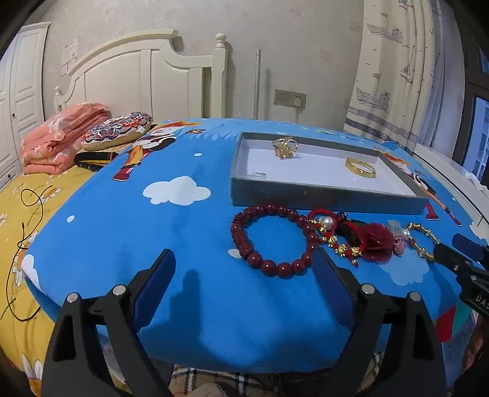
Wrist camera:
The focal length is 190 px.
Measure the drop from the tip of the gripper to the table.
0.016 m
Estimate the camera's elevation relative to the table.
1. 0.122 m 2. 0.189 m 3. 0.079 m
1. 0.122 m
